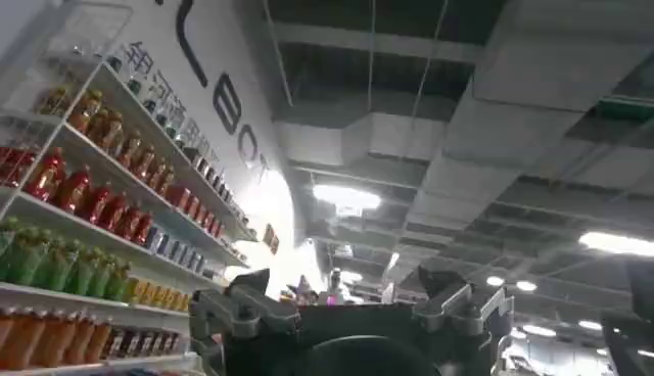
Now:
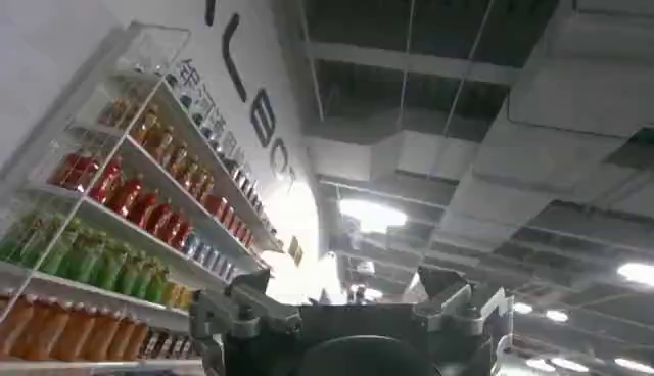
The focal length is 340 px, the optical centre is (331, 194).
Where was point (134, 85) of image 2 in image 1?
[70, 68]
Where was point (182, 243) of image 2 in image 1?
[143, 238]
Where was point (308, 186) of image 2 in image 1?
[280, 173]
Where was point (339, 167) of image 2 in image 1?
[311, 152]
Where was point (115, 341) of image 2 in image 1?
[75, 344]
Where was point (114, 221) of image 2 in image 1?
[60, 217]
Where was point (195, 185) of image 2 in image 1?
[153, 176]
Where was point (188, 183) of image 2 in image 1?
[144, 174]
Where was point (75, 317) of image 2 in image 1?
[22, 322]
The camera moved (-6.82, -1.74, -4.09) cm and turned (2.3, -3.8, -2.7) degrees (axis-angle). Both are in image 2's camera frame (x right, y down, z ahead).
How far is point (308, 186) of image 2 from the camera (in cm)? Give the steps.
Same point in image 1: (280, 173)
Lens distortion: small
With the camera's turn undone = (280, 173) rotated by (-2.3, 3.8, 2.7) degrees = (304, 185)
Parallax in x = 304 - 308 = -4 px, too small to triangulate
Estimated depth ≈ 572.5 cm
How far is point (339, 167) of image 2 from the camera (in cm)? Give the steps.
Same point in image 1: (311, 152)
Lens distortion: small
With the camera's turn undone = (311, 152) rotated by (-2.3, 3.8, 2.7) degrees = (335, 165)
Parallax in x = 335 - 339 = -4 px, too small to triangulate
Estimated depth ≈ 540.6 cm
